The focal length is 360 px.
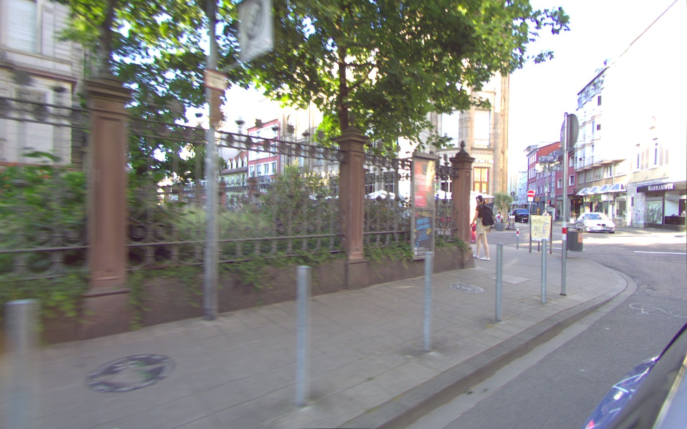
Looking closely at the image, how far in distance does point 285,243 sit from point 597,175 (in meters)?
50.6

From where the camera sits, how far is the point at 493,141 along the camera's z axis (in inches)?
1364

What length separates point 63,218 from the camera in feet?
11.8

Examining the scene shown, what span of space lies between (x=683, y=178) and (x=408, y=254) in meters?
31.3

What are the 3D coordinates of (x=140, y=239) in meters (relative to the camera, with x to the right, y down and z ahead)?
(-2.35, 0.33, 4.22)

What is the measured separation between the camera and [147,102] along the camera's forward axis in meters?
3.83

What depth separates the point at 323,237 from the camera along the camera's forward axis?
20.2ft

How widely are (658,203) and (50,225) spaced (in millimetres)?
40368

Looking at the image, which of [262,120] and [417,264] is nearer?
[262,120]

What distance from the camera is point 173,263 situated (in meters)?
4.09

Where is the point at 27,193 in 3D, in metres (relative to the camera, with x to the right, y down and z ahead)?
(-3.43, -0.17, 3.91)

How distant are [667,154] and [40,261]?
39.9m

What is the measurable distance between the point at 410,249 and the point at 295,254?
246 centimetres

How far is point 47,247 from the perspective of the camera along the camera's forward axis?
364cm

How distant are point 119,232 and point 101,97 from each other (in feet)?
4.65

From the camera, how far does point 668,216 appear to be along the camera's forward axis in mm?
28761

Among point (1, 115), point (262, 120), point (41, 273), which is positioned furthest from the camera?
point (262, 120)

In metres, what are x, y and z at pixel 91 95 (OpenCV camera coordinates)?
(-2.42, -1.08, 3.47)

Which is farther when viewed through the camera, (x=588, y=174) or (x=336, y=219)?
(x=588, y=174)

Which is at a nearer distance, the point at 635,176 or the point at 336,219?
the point at 336,219

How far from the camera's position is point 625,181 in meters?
36.1

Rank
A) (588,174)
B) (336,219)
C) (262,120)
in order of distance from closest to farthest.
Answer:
1. (262,120)
2. (336,219)
3. (588,174)

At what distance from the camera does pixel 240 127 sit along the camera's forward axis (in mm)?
4544
